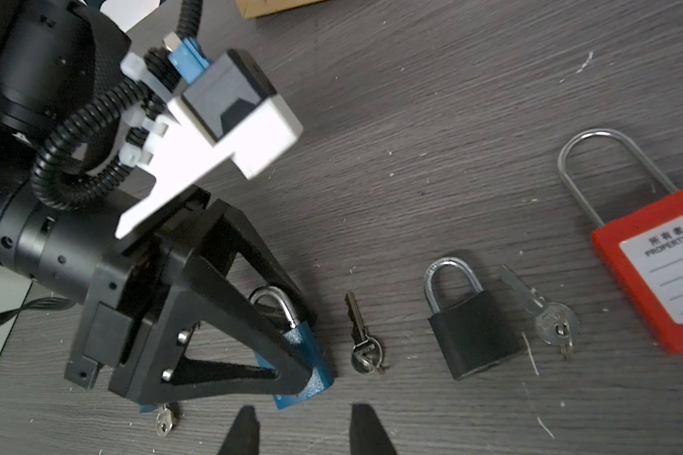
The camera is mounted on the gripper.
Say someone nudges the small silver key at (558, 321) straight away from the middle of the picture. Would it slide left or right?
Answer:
Right.
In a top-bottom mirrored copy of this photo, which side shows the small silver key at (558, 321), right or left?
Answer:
Right.
